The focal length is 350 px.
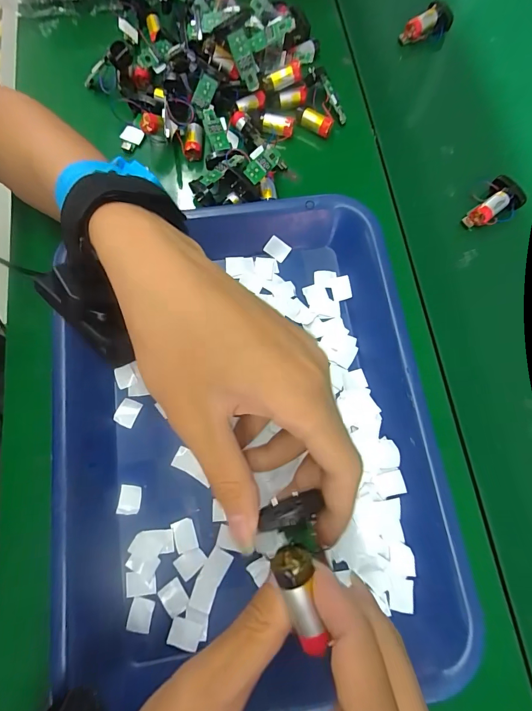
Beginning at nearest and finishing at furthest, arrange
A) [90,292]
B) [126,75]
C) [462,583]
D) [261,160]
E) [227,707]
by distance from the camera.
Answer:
1. [227,707]
2. [90,292]
3. [462,583]
4. [261,160]
5. [126,75]

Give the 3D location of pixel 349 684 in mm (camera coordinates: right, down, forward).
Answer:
(25, 99, 110)

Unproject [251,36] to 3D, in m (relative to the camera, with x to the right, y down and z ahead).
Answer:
(-0.013, -0.284, 0.310)

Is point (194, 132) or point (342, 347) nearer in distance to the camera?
point (342, 347)

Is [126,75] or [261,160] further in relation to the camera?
[126,75]

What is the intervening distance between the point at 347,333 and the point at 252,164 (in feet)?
0.53

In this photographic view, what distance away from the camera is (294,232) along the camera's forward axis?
296 millimetres

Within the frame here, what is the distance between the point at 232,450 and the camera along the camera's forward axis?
0.500 feet

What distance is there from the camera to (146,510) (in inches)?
9.94

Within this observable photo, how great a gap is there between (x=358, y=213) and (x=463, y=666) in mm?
305

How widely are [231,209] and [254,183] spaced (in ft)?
0.11

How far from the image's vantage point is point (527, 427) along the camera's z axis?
0.935ft

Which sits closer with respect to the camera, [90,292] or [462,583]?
[90,292]

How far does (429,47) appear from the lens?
38.5 cm

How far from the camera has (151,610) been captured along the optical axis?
234mm

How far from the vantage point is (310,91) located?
1.111ft

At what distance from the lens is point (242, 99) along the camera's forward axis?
328 mm

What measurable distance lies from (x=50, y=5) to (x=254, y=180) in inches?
12.10

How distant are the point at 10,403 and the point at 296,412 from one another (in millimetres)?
292

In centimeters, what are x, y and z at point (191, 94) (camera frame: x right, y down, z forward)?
(-6.7, -23.6, 31.4)

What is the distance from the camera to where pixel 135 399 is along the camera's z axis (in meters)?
0.27

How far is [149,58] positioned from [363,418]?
0.37 m

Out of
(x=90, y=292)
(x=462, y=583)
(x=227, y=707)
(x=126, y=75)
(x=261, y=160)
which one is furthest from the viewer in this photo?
(x=126, y=75)
